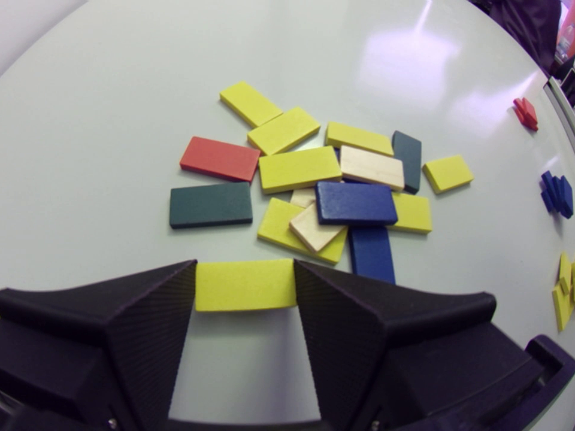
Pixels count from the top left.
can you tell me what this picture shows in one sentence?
a gripper with black fingers is holding a yellow block near a pile of colored blocks, with smaller groups of blocks off to the right.
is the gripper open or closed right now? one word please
closed
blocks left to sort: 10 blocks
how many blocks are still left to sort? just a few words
10 blocks left
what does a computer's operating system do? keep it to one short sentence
it manages the hardware and lets other programs run.
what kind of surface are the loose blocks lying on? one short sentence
they're on a smooth, shiny white surface.
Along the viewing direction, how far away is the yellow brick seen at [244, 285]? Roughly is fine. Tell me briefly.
Measured from the camera, the yellow brick seen at [244, 285] is 137 millimeters away.
